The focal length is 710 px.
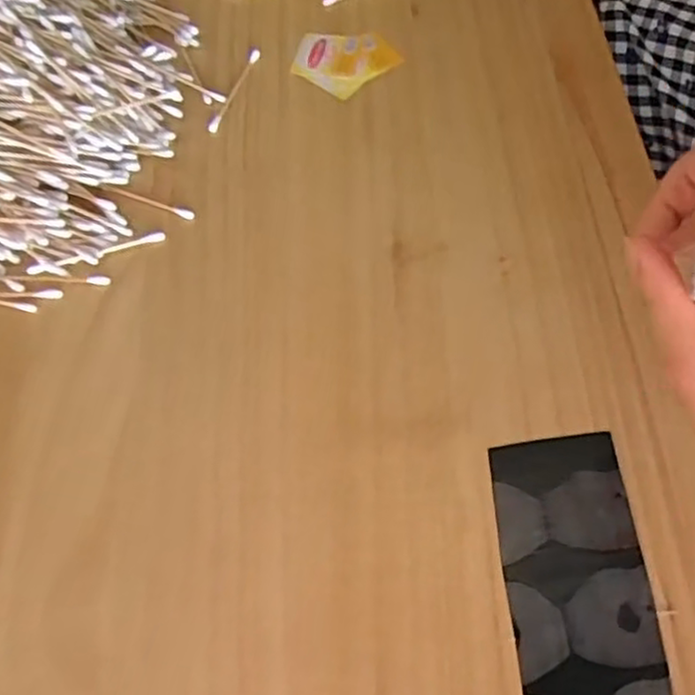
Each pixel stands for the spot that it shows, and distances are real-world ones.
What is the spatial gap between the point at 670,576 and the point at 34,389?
31.9cm

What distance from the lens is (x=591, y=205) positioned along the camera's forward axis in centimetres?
38.9

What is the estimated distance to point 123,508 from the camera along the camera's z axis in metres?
0.353

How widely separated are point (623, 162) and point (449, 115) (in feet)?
0.386

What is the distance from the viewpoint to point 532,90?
0.444 meters

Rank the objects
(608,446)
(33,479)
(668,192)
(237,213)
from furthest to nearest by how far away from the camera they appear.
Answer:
(237,213) → (33,479) → (608,446) → (668,192)

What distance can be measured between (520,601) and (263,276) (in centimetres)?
21.9

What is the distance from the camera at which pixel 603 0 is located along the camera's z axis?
47.4 centimetres

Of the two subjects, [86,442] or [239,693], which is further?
[86,442]

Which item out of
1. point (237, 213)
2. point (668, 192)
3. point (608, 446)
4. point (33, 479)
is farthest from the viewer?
point (237, 213)

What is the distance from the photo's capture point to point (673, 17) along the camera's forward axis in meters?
0.444

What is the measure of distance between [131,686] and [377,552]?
4.45 inches

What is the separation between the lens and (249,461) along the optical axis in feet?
1.150

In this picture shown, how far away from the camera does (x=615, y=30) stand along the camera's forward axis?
0.465 m

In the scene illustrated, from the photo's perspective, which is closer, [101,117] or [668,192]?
[668,192]

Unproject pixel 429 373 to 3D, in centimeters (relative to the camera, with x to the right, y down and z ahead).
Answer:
(4.4, 1.3, 35.9)

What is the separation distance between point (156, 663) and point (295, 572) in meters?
0.066

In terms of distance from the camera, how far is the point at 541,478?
12.76 inches

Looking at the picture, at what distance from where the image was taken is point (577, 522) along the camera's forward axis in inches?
12.18

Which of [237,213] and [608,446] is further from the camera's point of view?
[237,213]

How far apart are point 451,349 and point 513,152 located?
0.467 feet

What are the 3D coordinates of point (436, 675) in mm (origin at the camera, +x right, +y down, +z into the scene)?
(39, 136, 293)

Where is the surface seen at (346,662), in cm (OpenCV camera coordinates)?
(0.2, 13.2, 30.3)
